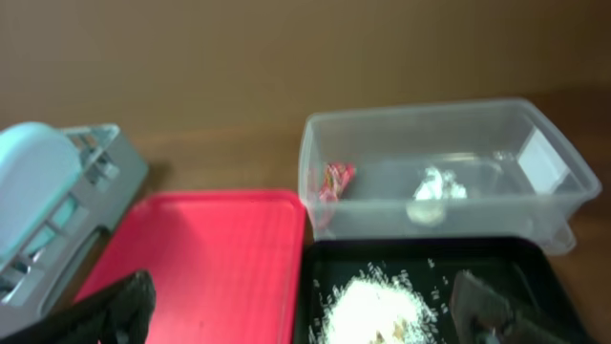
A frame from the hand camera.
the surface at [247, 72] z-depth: 0.606 meters
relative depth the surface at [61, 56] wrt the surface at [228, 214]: 0.099 meters
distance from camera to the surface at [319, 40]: 0.559 meters
